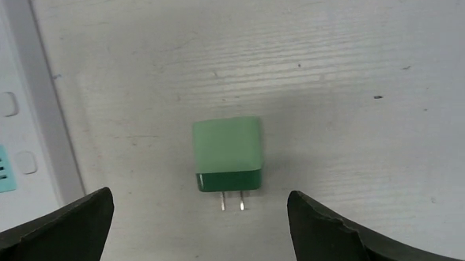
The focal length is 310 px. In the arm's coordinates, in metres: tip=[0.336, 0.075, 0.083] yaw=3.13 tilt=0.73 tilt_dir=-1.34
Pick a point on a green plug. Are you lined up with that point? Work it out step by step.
Green plug: at (228, 147)
Spot straight below the gripper: (217, 177)
Offset right in the picture ≈ 0.007 m
Offset up in the picture ≈ 0.019 m
Picture right, in the arm's axes = (cos(yaw), sin(yaw)) = (cos(3.13), sin(3.13)) = (-1.000, 0.012)
Picture up, in the arm's axes = (-sin(yaw), cos(yaw)) = (-0.012, -1.000)
Move = offset right × picture right + offset up × picture up = 0.007 × (-1.000, 0.012) + 0.019 × (-0.012, -1.000) = (-0.007, -0.019) m
Target = tip + move = (0.336, 0.075) + (-0.007, -0.019) = (0.329, 0.056) m
Length of the move = √((-0.007)² + (-0.019)²) = 0.02025 m
Lined up (within 0.02 m)? 0.02025 ≥ 0.02, so no
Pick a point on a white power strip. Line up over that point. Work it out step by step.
White power strip: at (16, 154)
Spot straight below the gripper: (217, 177)
Offset right in the picture ≈ -0.144 m
Offset up in the picture ≈ 0.009 m
Picture right, in the arm's axes = (cos(yaw), sin(yaw)) = (cos(3.13), sin(3.13)) = (-1.000, 0.012)
Picture up, in the arm's axes = (-sin(yaw), cos(yaw)) = (-0.012, -1.000)
Move = offset right × picture right + offset up × picture up = -0.144 × (-1.000, 0.012) + 0.009 × (-0.012, -1.000) = (0.144, -0.011) m
Target = tip + move = (0.336, 0.075) + (0.144, -0.011) = (0.480, 0.064) m
Length of the move = √(0.144² + (-0.011)²) = 0.144 m
Lined up before the move (within 0.02 m)? 0.144 ≥ 0.02, so no
